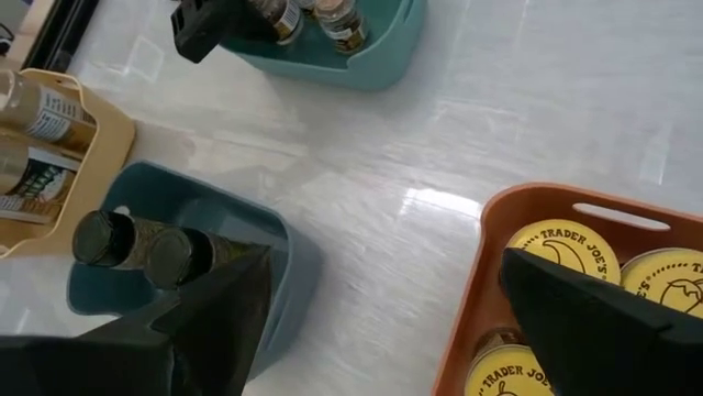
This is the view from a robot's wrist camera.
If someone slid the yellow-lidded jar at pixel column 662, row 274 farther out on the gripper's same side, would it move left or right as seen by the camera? Right.
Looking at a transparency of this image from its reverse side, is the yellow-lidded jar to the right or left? Left.
